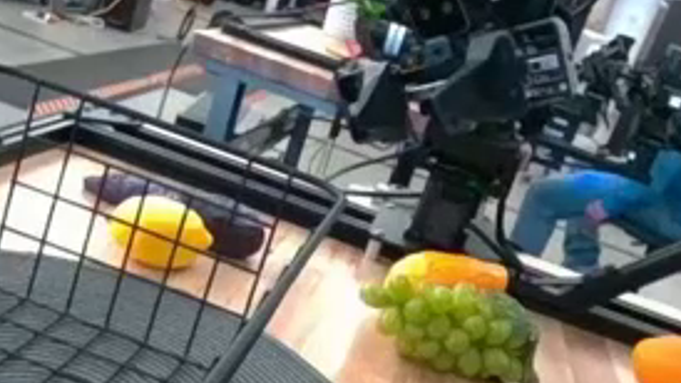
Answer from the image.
What's the distance from my viewpoint to the spot at pixel (x=461, y=212), in meters?
0.755 metres
Compute the depth of the spot at pixel (x=162, y=50) in camera coordinates. Measure in meters.
4.591 metres
What depth does the camera see the spot at pixel (x=331, y=254) at, in meters?
0.711 metres
Of the spot at pixel (x=190, y=317) and the spot at pixel (x=533, y=299), which sits deeper in the scene?
The spot at pixel (x=533, y=299)
how far apart the spot at pixel (x=461, y=212) and the spot at pixel (x=162, y=50)
Measure in meters.
4.064 metres
Which of the spot at pixel (x=388, y=103) and the spot at pixel (x=55, y=55) is the camera farther from?
The spot at pixel (x=55, y=55)
